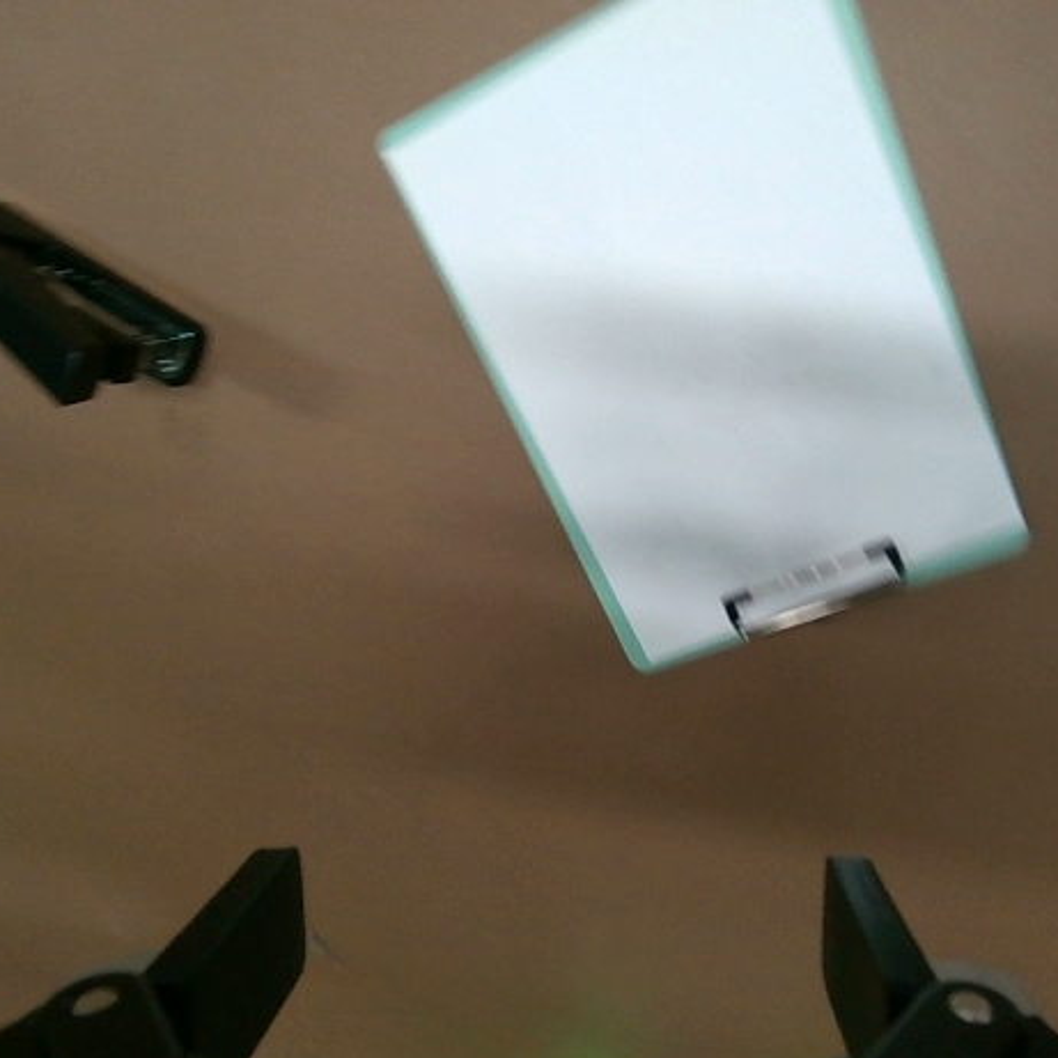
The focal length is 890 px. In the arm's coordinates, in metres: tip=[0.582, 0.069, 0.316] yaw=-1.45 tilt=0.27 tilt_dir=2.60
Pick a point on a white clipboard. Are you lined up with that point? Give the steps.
White clipboard: at (666, 212)
Spot straight below the gripper: (706, 472)
Gap right in the image ≈ -0.021 m
Gap up in the image ≈ 0.126 m
Image right, in the arm's axes = (cos(yaw), sin(yaw)) = (cos(-1.45), sin(-1.45)) = (0.121, -0.993)
Image up, in the arm's axes = (-sin(yaw), cos(yaw)) = (0.993, 0.121)
Move = gap right × image right + gap up × image up = -0.021 × (0.121, -0.993) + 0.126 × (0.993, 0.121) = (0.123, 0.036) m
Goal = tip + move = (0.582, 0.069) + (0.123, 0.036) = (0.705, 0.105) m
Length of the move = √(0.123² + 0.036²) = 0.128 m
Lined up (within 0.02 m)? 0.128 ≥ 0.02, so no
